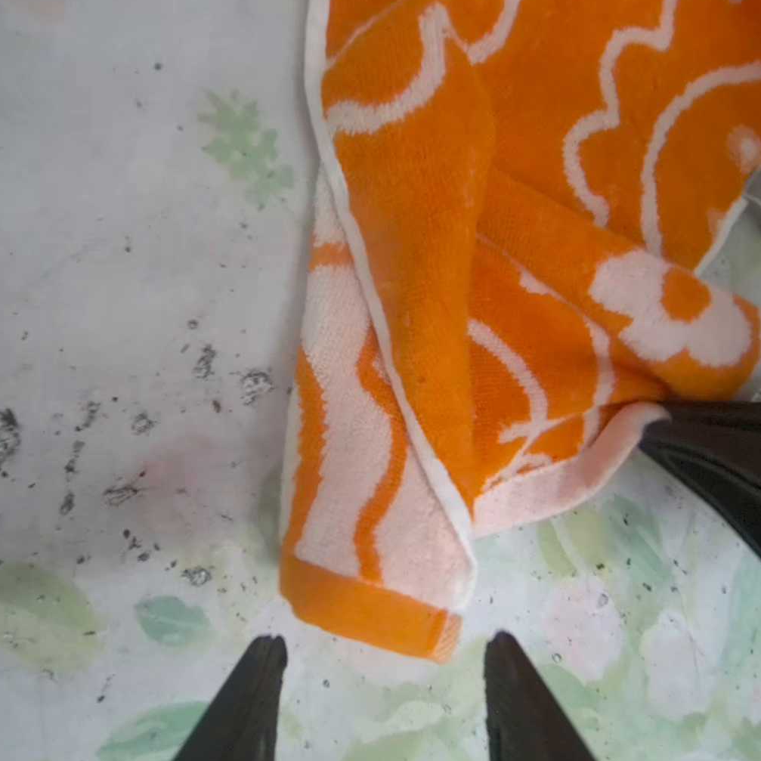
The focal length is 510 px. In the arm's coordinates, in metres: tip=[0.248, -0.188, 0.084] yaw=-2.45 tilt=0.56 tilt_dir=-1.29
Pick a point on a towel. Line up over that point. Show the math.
Towel: pixel (556, 97)
Where the gripper would land: (335, 580)
Offset right in the image ≈ 0.082 m
Offset up in the image ≈ 0.149 m
Image right, in the arm's axes = (cos(yaw), sin(yaw)) = (cos(-2.45), sin(-2.45)) = (-0.770, -0.638)
Image up, in the arm's axes = (-sin(yaw), cos(yaw)) = (0.638, -0.770)
Move = offset right × image right + offset up × image up = 0.082 × (-0.770, -0.638) + 0.149 × (0.638, -0.770) = (0.032, -0.167) m
Target = tip + move = (0.248, -0.188) + (0.032, -0.167) = (0.280, -0.355) m
Length of the move = √(0.032² + (-0.167)²) = 0.170 m
Lined up to begin with (within 0.02 m)? 0.170 ≥ 0.02, so no
